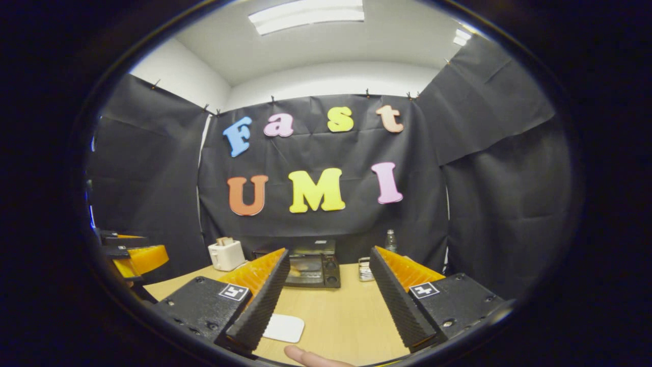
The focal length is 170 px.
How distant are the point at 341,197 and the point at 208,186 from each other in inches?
39.39

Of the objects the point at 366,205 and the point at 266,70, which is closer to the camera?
the point at 366,205

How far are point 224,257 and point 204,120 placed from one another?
1.148m

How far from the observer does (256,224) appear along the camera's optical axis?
976 millimetres

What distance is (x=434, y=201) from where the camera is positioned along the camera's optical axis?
3.079 feet

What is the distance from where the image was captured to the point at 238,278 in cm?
8.3

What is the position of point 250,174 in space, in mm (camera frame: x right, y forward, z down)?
(-535, 1040, -104)

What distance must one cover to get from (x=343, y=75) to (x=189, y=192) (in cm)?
188.3

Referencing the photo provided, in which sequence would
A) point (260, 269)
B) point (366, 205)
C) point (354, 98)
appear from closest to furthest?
1. point (260, 269)
2. point (366, 205)
3. point (354, 98)

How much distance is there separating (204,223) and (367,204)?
1.218 meters

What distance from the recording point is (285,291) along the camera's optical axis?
1.693ft

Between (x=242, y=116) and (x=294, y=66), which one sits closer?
(x=242, y=116)

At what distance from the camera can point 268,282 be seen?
8.7 cm

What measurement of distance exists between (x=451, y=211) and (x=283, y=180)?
3.846 ft

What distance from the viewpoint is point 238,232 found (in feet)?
3.157

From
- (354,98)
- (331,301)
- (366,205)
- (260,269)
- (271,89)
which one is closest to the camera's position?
(260,269)

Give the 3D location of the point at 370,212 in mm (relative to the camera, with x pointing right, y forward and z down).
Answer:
(263, 965, 178)

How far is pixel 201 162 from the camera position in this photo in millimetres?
993

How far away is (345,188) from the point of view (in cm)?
101.8

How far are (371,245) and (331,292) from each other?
492 mm

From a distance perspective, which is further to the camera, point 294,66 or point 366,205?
point 294,66

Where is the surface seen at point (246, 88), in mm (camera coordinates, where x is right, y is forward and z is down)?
(-1014, 1502, -1411)

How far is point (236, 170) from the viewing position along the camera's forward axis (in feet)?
3.432
